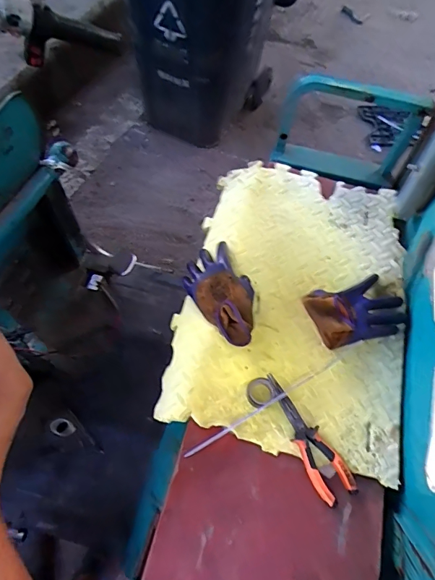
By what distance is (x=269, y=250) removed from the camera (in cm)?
80.1

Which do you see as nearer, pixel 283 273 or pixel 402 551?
pixel 402 551

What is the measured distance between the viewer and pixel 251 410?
63.7 cm

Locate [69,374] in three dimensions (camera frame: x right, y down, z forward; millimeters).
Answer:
(-374, 212, 1042)

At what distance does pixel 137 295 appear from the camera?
1182 millimetres

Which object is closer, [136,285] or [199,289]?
[199,289]

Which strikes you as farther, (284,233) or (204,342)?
(284,233)

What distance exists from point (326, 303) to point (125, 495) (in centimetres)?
64.5

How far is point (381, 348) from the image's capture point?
69.8 centimetres

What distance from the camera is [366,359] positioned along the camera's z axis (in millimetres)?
690

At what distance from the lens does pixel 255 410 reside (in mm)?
629

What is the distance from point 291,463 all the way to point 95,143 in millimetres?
1599

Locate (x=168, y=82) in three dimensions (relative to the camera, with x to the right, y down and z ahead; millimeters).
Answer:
(-196, -831, 1662)

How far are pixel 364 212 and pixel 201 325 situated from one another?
425 millimetres

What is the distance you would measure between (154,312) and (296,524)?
77.0 cm

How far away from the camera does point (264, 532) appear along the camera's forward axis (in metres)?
0.562

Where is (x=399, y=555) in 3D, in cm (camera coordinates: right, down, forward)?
(24.8, 36.1, 56.2)

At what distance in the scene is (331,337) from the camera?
68.3 cm

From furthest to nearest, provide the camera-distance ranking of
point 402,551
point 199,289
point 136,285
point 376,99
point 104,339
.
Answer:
point 136,285 → point 104,339 → point 376,99 → point 199,289 → point 402,551

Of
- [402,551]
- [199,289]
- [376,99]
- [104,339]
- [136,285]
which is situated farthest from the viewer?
[136,285]

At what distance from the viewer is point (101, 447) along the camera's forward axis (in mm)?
975

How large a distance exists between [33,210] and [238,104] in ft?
4.374

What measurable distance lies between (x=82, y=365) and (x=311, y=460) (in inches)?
26.35
